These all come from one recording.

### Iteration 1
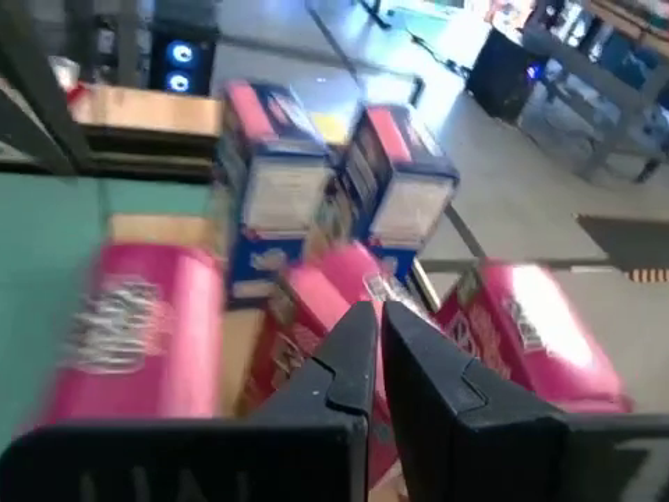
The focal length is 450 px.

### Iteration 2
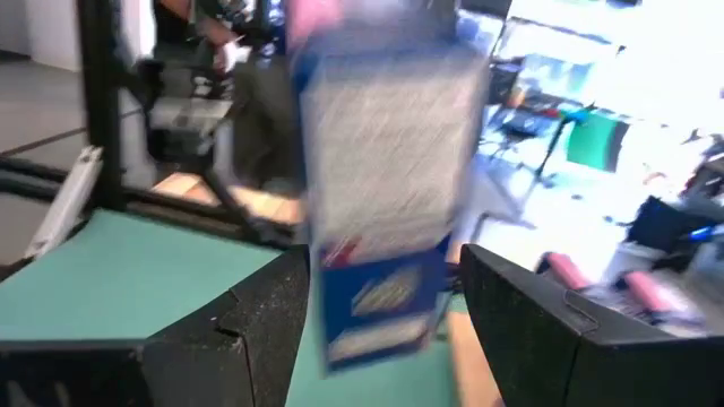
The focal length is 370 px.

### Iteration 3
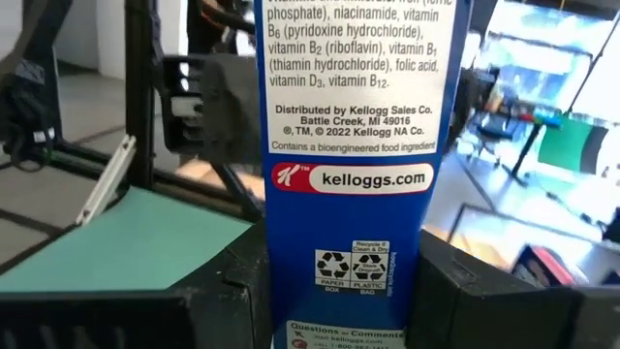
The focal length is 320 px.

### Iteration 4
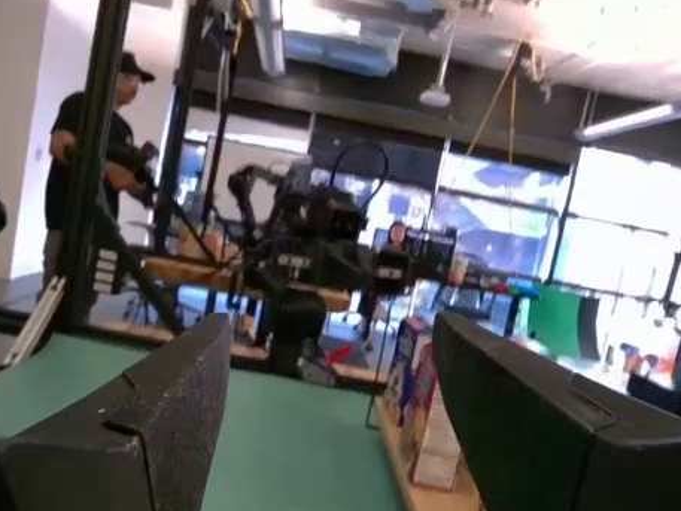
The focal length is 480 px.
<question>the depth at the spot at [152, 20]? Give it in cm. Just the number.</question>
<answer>340.0</answer>
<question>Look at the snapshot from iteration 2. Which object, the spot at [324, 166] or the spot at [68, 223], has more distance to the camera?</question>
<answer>spot at [68, 223]</answer>
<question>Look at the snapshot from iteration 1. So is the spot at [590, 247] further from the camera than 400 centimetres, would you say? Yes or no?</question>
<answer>No.</answer>
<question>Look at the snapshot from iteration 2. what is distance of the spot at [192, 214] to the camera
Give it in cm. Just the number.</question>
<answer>56.9</answer>
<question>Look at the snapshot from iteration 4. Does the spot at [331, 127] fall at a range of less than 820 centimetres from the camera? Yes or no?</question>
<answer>Yes.</answer>
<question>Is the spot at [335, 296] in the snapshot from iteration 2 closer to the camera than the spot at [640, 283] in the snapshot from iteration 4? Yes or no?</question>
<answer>Yes.</answer>
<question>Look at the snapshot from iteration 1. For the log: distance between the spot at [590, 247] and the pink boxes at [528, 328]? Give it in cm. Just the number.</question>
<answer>240.2</answer>
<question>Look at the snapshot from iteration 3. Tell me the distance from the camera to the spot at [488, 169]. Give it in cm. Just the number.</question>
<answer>374.4</answer>
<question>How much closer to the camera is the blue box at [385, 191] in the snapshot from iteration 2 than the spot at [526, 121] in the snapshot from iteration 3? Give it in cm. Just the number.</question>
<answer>336.8</answer>
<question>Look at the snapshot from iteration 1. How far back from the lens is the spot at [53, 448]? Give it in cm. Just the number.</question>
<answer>3.4</answer>
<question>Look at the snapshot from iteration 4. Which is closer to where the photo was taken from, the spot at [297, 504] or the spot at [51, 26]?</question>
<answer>spot at [297, 504]</answer>
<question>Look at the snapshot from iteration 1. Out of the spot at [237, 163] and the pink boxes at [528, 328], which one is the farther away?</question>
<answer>spot at [237, 163]</answer>
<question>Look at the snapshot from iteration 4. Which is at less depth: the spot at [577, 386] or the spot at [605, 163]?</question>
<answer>spot at [577, 386]</answer>
